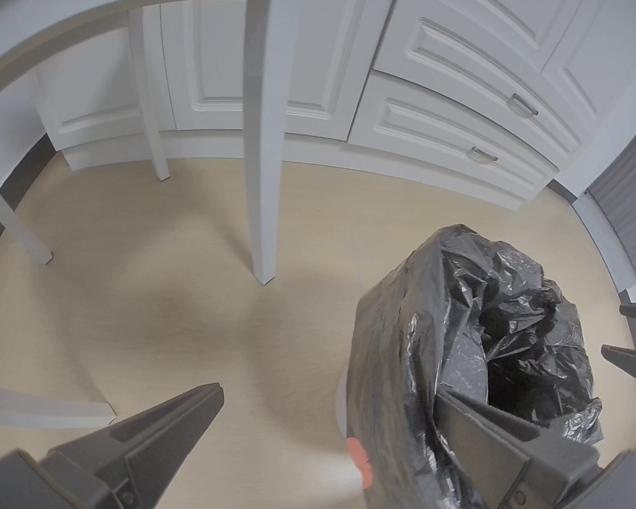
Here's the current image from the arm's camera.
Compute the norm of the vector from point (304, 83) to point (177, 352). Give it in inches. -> 21 in
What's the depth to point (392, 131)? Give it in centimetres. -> 49 cm
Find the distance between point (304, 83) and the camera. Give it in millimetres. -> 395 mm
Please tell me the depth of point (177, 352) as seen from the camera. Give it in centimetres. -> 27 cm
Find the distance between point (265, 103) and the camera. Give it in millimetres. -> 141 mm
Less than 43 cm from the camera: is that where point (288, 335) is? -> Yes
